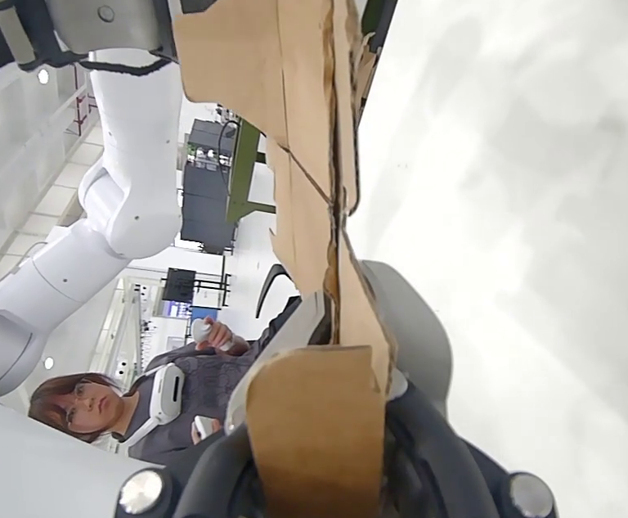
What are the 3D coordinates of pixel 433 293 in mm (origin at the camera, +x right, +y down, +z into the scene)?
(127, 34, 410)

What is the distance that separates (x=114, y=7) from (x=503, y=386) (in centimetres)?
35.6

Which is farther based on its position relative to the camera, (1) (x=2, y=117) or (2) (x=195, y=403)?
(1) (x=2, y=117)

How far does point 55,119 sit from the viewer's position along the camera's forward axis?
21.172ft

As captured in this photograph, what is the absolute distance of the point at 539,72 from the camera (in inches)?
11.36

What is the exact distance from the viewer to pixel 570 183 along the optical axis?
0.823 ft

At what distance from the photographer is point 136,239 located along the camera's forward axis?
533 millimetres

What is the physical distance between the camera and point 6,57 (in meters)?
0.201

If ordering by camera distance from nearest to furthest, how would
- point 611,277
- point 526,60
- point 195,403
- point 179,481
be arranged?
point 179,481
point 611,277
point 526,60
point 195,403

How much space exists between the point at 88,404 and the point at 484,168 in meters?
1.097

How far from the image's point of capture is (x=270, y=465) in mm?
77

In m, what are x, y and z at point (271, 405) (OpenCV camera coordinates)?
(-0.009, 0.028, 0.076)

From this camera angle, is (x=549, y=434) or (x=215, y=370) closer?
(x=549, y=434)

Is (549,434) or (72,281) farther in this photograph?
(72,281)

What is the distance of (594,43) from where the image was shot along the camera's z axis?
24.1cm

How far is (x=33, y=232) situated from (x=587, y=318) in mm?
7078

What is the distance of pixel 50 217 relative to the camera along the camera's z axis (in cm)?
600.7

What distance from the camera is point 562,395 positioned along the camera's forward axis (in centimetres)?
23.7

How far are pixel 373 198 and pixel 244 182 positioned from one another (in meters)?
0.588

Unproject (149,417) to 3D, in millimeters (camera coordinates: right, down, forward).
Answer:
(-444, 418, 1040)

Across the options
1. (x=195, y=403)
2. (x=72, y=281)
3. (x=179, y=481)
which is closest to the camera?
(x=179, y=481)

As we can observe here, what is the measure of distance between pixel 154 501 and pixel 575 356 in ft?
0.849

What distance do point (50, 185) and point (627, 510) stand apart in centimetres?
757.6
